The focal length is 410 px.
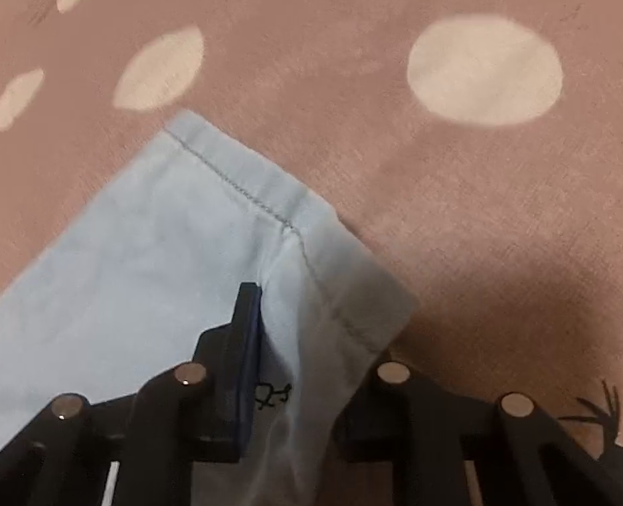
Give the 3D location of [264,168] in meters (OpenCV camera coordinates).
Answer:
(-0.016, -0.029, 0.139)

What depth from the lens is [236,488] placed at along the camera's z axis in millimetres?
105

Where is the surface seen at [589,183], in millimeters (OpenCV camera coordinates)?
(96, -20, 115)

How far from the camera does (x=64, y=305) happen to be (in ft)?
0.487

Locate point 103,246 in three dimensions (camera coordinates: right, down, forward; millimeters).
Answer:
(-83, 0, 150)

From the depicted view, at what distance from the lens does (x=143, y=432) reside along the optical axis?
0.217 ft

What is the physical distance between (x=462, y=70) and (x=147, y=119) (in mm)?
156

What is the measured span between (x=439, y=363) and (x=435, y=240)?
39mm

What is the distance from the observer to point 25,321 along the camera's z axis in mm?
152

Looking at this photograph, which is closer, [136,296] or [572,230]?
[572,230]

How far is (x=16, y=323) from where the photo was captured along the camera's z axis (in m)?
0.153

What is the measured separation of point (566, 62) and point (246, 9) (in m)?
0.182

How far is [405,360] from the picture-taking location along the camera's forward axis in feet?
0.377

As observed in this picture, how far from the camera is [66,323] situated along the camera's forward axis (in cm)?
14.5

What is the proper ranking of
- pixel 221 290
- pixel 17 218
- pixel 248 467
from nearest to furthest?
pixel 248 467 → pixel 221 290 → pixel 17 218

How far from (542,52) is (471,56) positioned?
0.110 feet

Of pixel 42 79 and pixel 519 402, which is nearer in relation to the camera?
pixel 519 402

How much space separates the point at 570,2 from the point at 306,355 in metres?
0.200

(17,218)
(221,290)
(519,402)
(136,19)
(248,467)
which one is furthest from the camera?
(136,19)

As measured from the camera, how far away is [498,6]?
6.14 inches

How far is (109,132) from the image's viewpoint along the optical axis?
200mm

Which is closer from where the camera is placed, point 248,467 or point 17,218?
point 248,467

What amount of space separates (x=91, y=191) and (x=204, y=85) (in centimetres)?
8.0
